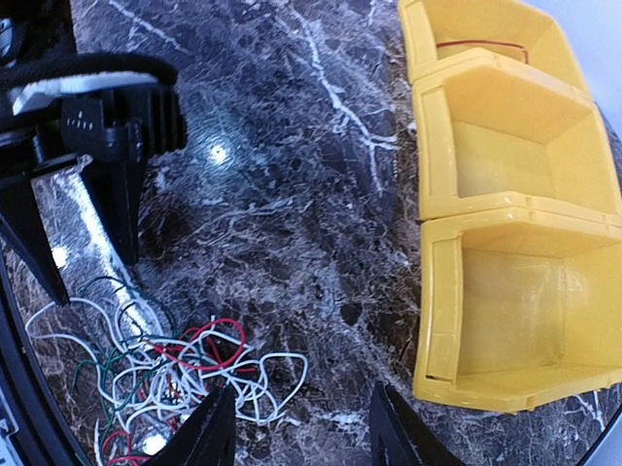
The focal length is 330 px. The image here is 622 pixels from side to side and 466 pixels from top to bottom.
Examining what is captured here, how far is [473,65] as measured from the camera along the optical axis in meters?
0.204

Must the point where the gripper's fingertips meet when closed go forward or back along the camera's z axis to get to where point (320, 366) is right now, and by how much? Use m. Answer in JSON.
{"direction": "forward", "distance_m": 0.124}

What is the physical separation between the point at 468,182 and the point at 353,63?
0.151 meters

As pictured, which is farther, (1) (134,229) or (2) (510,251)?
(2) (510,251)

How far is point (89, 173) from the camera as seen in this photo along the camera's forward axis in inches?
6.94

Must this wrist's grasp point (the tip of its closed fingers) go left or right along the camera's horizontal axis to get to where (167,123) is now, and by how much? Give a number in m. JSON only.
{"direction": "left", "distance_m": 0.045}

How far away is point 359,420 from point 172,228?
0.638 feet

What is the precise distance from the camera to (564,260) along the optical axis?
247 millimetres

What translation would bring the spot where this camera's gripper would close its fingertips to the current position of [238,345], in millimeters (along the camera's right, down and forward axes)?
(-44, 24, 124)

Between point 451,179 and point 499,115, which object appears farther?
point 499,115

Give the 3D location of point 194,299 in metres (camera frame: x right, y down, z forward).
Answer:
(-0.075, 0.046, 0.223)

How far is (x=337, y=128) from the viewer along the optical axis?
0.263 meters

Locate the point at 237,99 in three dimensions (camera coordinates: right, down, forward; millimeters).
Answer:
(-55, -114, 264)

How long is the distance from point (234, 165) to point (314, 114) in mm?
80

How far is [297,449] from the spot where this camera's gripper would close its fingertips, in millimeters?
148

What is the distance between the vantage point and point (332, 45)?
0.287 m

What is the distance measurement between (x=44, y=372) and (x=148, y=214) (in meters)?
0.160

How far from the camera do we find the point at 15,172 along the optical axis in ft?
0.369

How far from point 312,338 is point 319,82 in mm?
213

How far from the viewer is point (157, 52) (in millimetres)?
273

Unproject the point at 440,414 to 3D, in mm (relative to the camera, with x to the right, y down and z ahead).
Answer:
(106, 137, 214)

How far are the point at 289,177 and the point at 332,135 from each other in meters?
0.052

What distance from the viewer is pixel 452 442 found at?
0.208 metres

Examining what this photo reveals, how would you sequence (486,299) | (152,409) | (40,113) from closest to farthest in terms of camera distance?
(40,113) < (152,409) < (486,299)

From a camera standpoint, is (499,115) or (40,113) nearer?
(40,113)

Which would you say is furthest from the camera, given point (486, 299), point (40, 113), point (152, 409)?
point (486, 299)

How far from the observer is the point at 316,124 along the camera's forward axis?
0.862 ft
